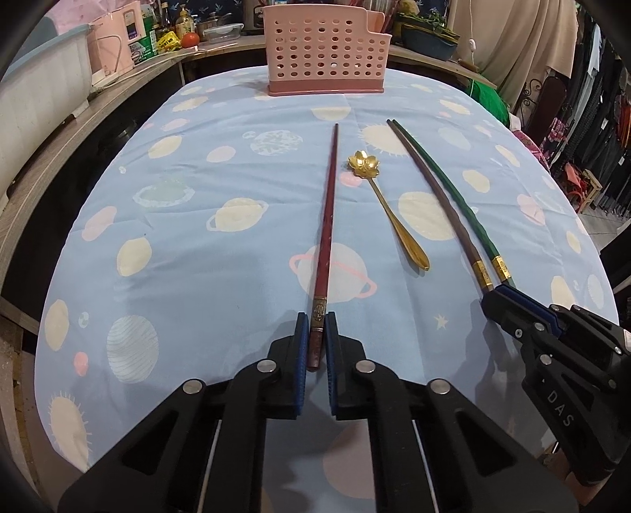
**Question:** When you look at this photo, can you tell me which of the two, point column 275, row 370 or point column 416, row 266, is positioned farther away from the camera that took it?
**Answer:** Point column 416, row 266.

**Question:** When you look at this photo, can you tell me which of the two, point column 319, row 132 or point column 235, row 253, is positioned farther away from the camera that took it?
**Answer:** Point column 319, row 132.

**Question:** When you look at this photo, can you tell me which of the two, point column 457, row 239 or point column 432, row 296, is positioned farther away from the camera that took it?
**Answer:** Point column 457, row 239.

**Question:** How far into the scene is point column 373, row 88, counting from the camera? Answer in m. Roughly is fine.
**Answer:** 0.31 meters.

